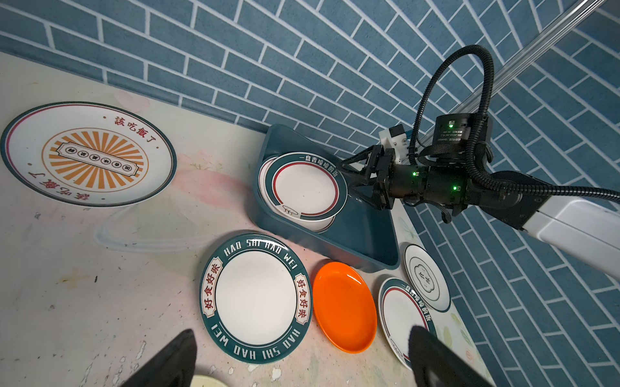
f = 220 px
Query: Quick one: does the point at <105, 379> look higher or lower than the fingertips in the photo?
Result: In the photo, the point at <105, 379> appears lower than the fingertips.
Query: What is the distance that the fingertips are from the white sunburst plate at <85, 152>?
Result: I estimate 40.2 centimetres.
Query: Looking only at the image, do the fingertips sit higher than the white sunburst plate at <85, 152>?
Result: No.
